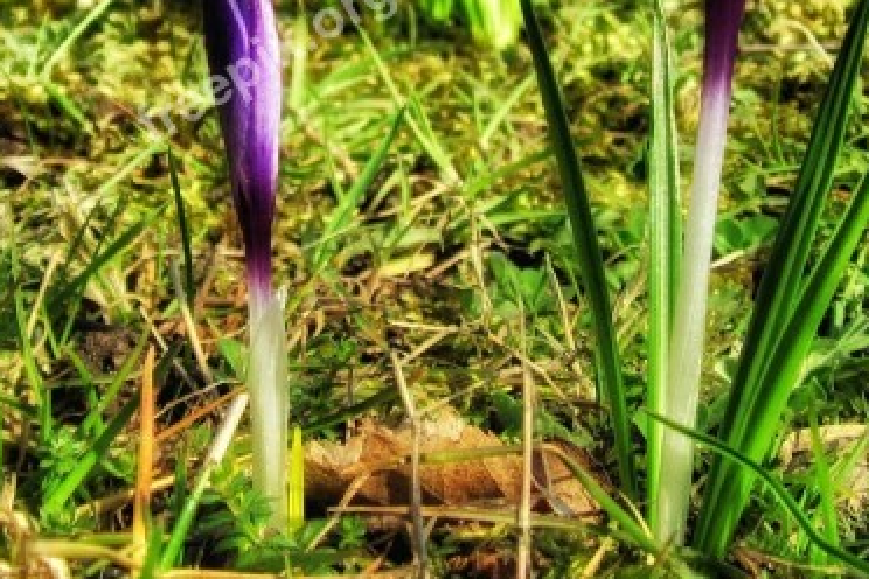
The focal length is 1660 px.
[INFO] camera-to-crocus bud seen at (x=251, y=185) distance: 21.6 centimetres
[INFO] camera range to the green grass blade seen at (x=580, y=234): 21.5 centimetres
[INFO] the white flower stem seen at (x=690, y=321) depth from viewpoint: 20.8 centimetres
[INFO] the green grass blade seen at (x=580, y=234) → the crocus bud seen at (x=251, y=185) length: 4.3 centimetres
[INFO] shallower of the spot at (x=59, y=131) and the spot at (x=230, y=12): the spot at (x=230, y=12)
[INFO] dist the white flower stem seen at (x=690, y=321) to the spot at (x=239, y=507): 6.6 centimetres
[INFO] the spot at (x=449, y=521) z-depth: 23.2 centimetres
